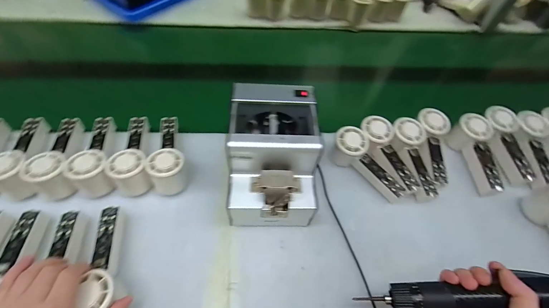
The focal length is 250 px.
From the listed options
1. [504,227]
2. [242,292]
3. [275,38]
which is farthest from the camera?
[275,38]

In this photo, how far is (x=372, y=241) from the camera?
40.4 cm

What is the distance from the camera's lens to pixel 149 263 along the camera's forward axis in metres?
0.375

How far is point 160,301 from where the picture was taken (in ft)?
1.190

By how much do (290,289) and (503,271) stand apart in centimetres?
24.8

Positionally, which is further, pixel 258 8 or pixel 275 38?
pixel 275 38

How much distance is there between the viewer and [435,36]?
0.888 metres

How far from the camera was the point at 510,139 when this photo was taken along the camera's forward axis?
0.482m

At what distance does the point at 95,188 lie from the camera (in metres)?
0.399

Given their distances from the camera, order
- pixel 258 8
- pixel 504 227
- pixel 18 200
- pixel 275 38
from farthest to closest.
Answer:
pixel 275 38 > pixel 258 8 > pixel 504 227 > pixel 18 200

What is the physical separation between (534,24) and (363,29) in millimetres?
618

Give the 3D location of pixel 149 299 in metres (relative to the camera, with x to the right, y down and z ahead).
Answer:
(-0.177, 0.207, 0.359)

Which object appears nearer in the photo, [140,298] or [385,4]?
[140,298]

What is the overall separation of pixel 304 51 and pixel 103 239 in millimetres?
764

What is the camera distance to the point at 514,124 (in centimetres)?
48.2

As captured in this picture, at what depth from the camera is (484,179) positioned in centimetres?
44.9

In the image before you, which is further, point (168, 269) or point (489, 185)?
point (489, 185)

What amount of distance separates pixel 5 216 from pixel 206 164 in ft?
0.956

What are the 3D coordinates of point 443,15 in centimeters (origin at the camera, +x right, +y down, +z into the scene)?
(56.5, -46.1, 84.8)

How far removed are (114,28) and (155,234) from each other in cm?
70.6

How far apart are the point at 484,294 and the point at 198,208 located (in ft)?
1.288

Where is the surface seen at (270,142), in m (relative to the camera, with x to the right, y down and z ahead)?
(-0.005, -0.016, 0.331)

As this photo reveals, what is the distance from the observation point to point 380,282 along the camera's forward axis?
1.171 feet
